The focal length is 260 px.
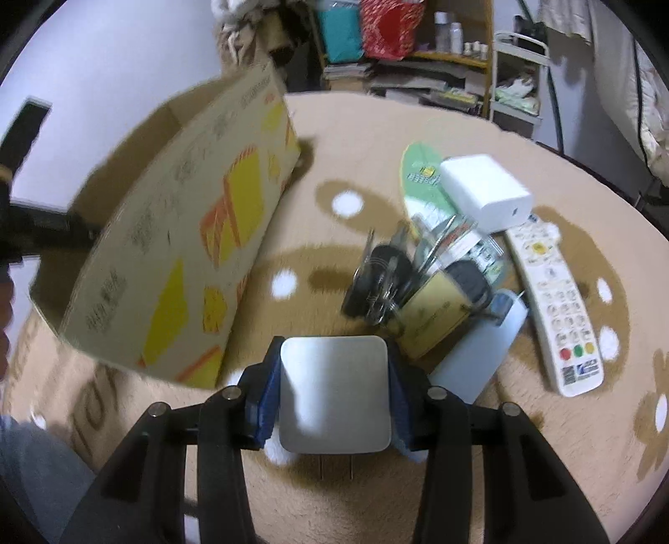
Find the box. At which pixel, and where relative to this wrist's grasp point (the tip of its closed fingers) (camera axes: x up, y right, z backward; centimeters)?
[183,234], offset (5.9, -7.7, 1.6)

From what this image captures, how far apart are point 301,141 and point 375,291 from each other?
225mm

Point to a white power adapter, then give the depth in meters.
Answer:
[485, 193], 0.141 meters

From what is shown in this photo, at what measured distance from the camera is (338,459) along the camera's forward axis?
11.5cm

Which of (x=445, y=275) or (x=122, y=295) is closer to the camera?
(x=122, y=295)

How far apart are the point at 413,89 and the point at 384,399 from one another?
3.445 feet

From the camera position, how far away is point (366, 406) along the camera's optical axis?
92mm

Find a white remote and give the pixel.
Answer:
(556, 309)

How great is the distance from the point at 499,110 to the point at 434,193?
790mm

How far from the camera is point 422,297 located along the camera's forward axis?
5.22 inches

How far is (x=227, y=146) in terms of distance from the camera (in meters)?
0.14

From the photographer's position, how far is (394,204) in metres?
0.20

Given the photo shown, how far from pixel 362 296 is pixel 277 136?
6.24 inches

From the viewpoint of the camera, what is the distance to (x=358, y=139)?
0.26 metres

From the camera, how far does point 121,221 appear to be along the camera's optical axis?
0.07 metres

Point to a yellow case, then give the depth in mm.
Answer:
(430, 314), 129 mm

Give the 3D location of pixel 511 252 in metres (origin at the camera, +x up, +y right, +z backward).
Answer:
(0.018, 0.129, -0.154)

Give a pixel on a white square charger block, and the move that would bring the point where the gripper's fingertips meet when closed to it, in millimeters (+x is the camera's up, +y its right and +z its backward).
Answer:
(334, 397), offset (-10, -1, 35)

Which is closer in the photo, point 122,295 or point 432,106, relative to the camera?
point 122,295

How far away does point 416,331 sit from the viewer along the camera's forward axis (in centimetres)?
13.3

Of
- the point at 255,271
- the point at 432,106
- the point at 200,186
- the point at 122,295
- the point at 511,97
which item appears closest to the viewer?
the point at 122,295

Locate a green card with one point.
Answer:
(420,176)

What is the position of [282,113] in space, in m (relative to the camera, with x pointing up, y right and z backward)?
(0.148, -0.046, -0.194)
